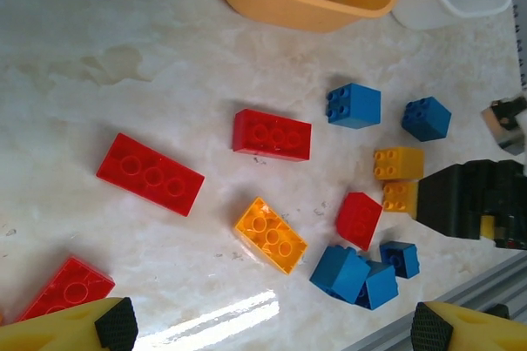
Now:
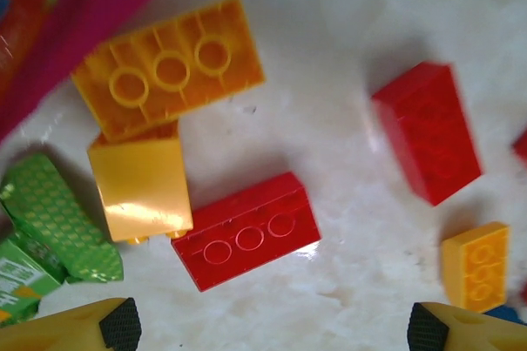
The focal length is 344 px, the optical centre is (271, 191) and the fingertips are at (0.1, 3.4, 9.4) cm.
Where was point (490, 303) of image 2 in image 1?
[300, 251]
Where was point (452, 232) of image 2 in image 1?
[234, 221]
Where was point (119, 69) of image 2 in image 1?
out of view
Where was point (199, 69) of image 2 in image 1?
out of view
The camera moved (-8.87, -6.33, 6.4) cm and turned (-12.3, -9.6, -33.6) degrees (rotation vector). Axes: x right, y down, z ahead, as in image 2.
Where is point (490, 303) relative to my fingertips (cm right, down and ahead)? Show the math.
Match in image 1: (300, 251)
Lens distortion: small
With the camera's turn undone = (300, 251) rotated by (12.3, 9.6, 33.6) degrees = (338, 204)
Shift in x = 338 - 490 = -152 px
Pixels from centre = 338 - 271 = 67 px
Depth = (focal length · move right - pixels from centre · move ahead) / shift = (344 · (-8.87) - 67 · 6.4) / (-152) = (-3051.28 - 428.8) / (-152) = -3480.08 / (-152) = 22.9 cm
Right of the camera ≈ 14.8 cm
Down from the camera ≈ 7.5 cm
From the fingertips = (right, down, depth) - fingertips = (14.8, 7.5, 22.9) - (0.1, 3.4, 9.4) = (14.7, 4.1, 13.5) cm
Between the fingers? no
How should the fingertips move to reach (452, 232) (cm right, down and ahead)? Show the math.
Match in image 1: (234, 221)
Lens distortion: small
With the camera's turn undone = (234, 221) rotated by (12.3, 9.6, 33.6) degrees = (300, 142)
Shift in x = 300 - 452 = -152 px
Pixels from centre = 300 - 271 = 29 px
Depth = (focal length · move right - pixels from centre · move ahead) / shift = (344 · (-8.87) - 29 · 6.4) / (-152) = (-3051.28 - 185.6) / (-152) = -3236.88 / (-152) = 21.3 cm
Right of the camera = (x - centre x) · depth / focal length = (452 - 271) · 21.3 / 344 = 11.2 cm
Down from the camera = (y - centre y) · depth / focal length = (232 - 191) · 21.3 / 344 = 2.5 cm
From the fingertips = (right, down, depth) - fingertips = (11.2, 2.5, 21.3) - (0.1, 3.4, 9.4) = (11.1, -0.9, 11.9) cm
Between the fingers? no
